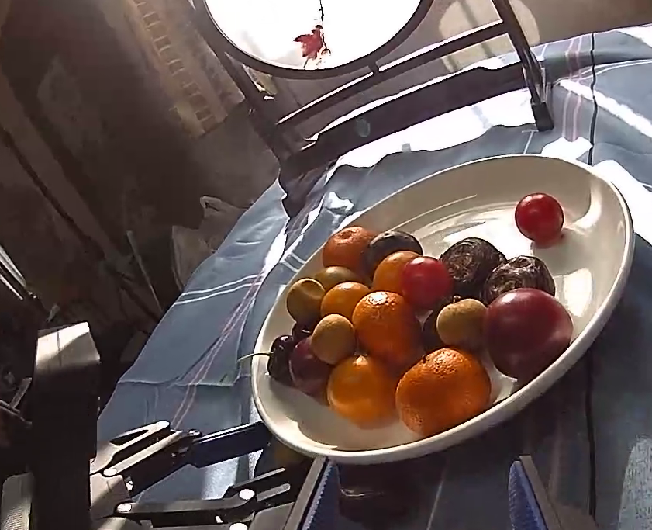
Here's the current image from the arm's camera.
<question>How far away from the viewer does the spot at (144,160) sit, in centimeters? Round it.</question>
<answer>171</answer>
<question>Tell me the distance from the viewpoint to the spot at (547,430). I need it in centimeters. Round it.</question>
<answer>19</answer>
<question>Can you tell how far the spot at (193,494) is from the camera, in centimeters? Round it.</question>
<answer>31</answer>
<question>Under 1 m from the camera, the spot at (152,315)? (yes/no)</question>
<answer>No.</answer>
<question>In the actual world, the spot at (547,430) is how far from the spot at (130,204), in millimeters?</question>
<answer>1928</answer>
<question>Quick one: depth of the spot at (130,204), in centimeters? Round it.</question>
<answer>185</answer>
